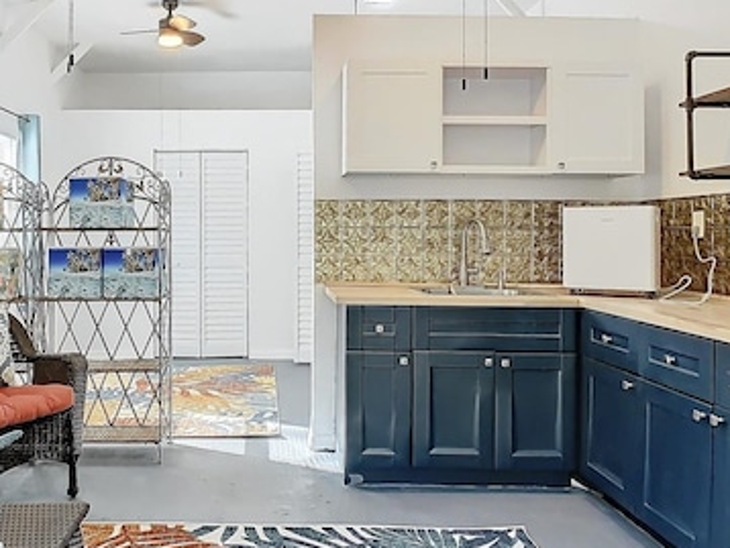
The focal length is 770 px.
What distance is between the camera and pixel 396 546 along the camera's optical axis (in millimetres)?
2951

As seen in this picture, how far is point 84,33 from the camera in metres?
6.13

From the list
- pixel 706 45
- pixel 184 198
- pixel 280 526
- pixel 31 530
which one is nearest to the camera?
pixel 31 530

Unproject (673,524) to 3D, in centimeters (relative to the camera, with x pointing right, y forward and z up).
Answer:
(106, 289, -88)

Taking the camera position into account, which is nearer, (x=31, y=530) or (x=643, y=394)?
(x=31, y=530)

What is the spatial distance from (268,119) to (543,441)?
14.2 feet

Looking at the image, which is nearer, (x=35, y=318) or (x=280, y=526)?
(x=280, y=526)

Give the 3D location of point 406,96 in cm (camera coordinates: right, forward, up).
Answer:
(20, 395, 91)

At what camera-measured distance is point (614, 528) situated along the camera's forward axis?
3254 mm

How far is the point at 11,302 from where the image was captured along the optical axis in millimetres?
3764

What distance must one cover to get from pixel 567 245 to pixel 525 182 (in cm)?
54

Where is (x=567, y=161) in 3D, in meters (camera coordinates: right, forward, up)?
(1.02, 4.08, 0.58)

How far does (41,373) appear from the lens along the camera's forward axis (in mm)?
3517

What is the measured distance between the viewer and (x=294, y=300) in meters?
7.08

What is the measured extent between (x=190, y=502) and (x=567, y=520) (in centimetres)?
158

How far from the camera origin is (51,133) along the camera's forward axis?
645 centimetres

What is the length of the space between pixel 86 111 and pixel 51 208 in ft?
10.0

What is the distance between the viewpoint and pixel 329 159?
4208mm

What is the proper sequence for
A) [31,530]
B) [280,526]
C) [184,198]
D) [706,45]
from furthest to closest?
1. [184,198]
2. [706,45]
3. [280,526]
4. [31,530]

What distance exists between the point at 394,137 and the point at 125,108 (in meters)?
4.56

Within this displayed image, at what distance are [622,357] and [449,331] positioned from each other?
2.36 feet

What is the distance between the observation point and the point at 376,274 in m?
4.29

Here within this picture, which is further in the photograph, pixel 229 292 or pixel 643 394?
pixel 229 292
